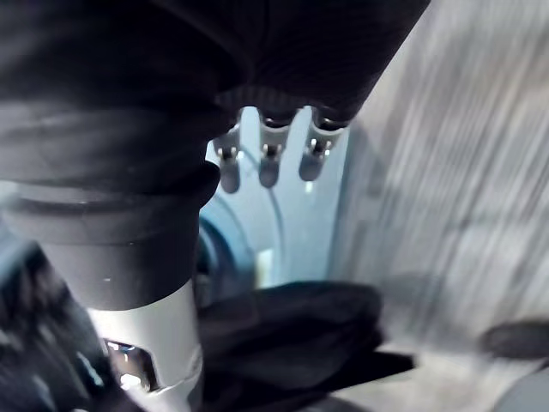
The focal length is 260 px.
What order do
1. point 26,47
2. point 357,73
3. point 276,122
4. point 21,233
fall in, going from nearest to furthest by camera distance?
point 26,47 < point 21,233 < point 357,73 < point 276,122

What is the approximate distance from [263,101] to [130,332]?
84 mm

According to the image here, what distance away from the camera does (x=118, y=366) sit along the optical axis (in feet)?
0.254

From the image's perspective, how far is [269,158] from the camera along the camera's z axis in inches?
8.51

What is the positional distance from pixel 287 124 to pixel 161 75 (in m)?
0.114

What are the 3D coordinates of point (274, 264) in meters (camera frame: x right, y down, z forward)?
(0.013, 0.094, 0.505)

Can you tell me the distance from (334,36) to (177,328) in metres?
0.094

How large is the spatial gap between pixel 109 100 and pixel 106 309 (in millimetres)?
53

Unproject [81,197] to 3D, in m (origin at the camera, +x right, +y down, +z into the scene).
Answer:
(-0.038, -0.004, 0.053)

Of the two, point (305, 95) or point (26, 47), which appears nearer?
point (26, 47)

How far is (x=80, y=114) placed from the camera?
4.3 cm

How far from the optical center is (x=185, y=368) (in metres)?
0.092

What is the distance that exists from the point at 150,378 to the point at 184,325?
0.062 ft

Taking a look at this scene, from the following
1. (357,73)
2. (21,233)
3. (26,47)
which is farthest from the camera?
(357,73)

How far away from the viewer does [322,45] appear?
0.221 ft

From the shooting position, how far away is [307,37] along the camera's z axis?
2.55 inches

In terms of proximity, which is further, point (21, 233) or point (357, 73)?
point (357, 73)

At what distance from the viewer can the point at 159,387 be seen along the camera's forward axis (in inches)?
3.40

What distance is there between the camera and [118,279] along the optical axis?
63mm

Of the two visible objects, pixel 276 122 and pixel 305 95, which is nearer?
pixel 305 95

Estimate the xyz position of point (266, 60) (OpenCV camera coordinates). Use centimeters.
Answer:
(0.0, -4.1, 6.8)

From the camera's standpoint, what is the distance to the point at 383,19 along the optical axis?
64mm

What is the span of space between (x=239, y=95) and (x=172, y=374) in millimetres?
93
